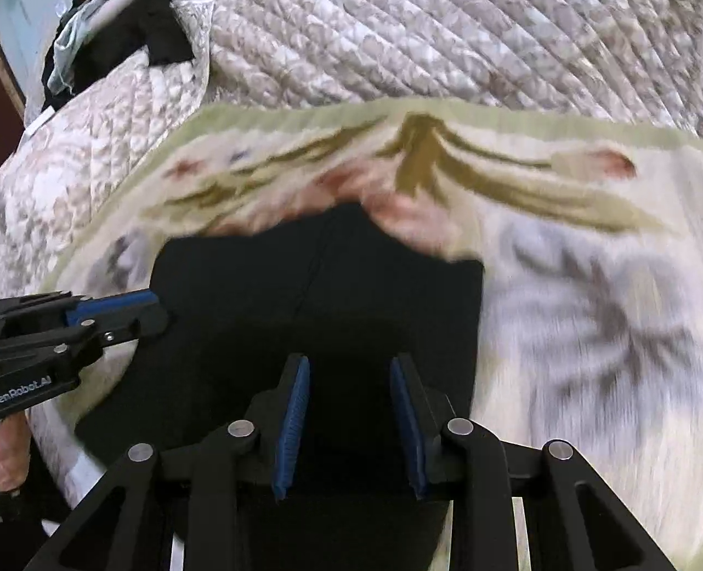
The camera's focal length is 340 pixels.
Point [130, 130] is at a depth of 0.399 m.
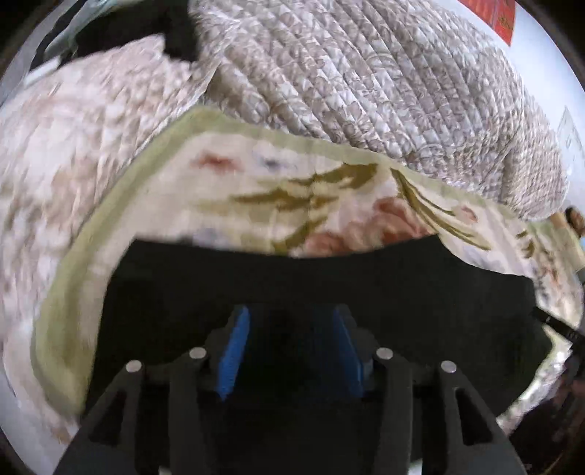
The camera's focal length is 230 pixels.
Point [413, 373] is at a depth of 0.065 m.
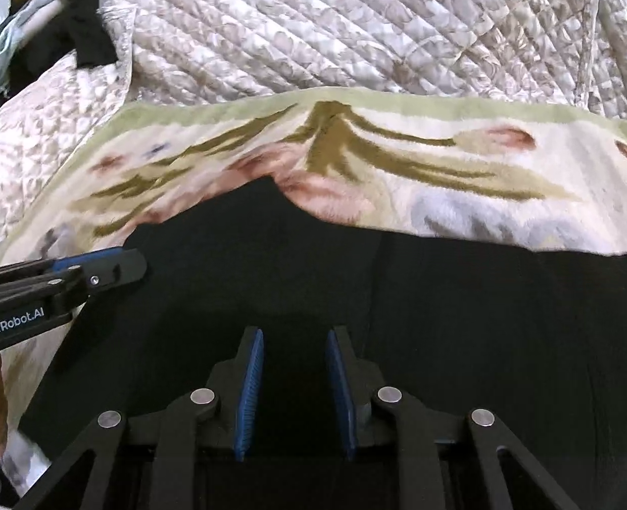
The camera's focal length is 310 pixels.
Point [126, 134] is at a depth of 0.405 m.
